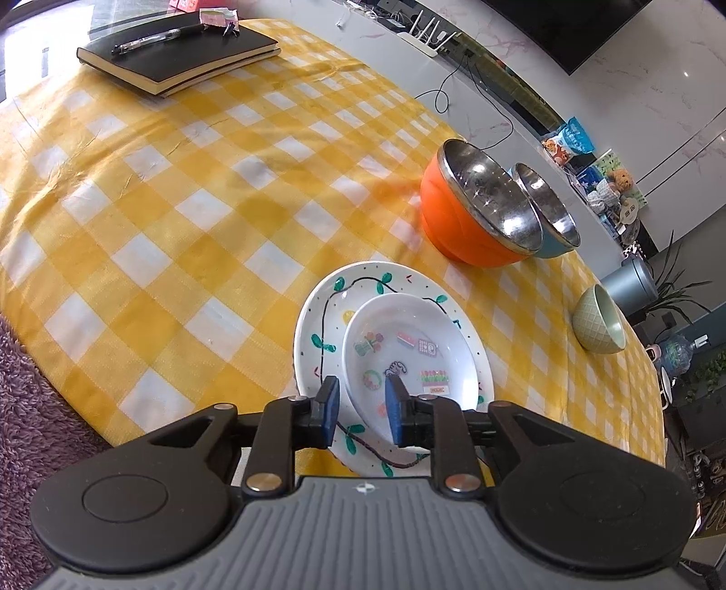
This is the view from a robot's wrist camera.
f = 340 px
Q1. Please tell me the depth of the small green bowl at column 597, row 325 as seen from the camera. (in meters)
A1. About 0.345m.

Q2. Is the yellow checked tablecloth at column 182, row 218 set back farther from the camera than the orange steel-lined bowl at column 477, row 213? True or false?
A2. False.

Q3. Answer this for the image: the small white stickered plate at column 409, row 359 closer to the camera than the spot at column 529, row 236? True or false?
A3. True.

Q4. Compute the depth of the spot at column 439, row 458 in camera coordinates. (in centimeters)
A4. About 6.9cm.

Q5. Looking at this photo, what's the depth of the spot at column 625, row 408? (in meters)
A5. About 0.400m.

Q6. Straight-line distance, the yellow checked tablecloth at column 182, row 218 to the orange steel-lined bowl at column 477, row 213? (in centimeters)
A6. About 20.6cm.

